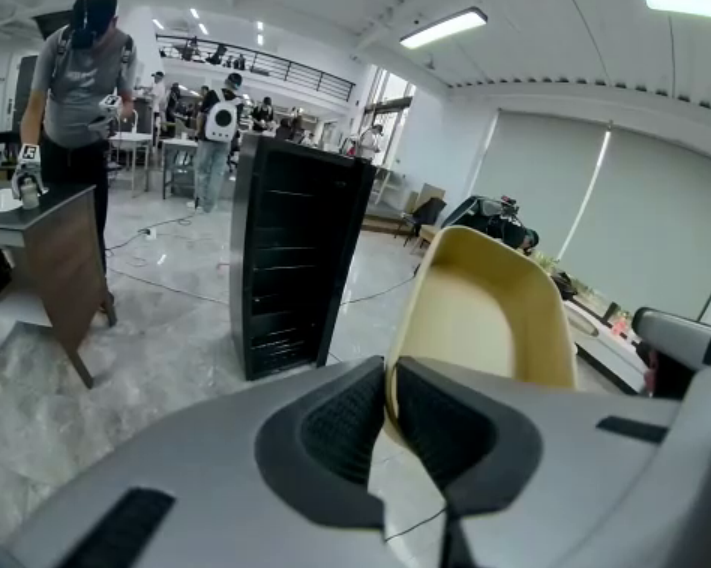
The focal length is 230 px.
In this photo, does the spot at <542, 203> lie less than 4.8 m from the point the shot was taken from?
Yes.
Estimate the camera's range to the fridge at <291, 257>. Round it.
Depth: 0.9 m.
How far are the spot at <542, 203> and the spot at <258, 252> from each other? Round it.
Around 3.3 m, point to point.
